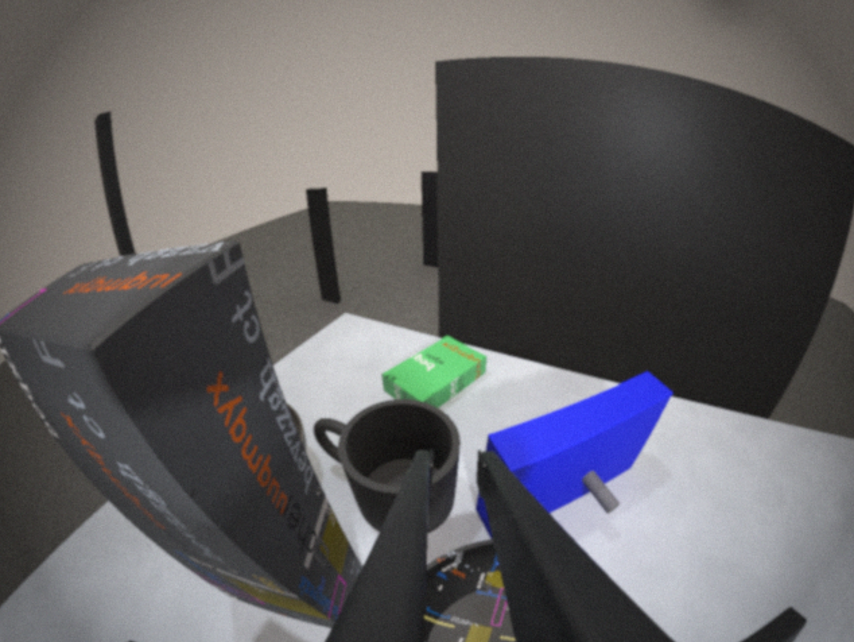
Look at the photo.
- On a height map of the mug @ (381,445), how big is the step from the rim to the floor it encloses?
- Approximately 6 cm.
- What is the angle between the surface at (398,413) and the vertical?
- Approximately 0 degrees.
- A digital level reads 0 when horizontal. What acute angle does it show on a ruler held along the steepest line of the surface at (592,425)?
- Approximately 0 degrees.
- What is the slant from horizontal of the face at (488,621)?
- Approximately 0 degrees.
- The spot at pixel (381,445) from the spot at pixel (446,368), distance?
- Approximately 12 cm.
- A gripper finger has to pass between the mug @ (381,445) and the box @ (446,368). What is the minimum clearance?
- Approximately 5 cm.
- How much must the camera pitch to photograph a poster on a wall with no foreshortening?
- Approximately 30 degrees.
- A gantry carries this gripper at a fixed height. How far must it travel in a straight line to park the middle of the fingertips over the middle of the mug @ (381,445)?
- Approximately 6 cm.
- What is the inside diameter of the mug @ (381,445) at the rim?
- Approximately 7 cm.
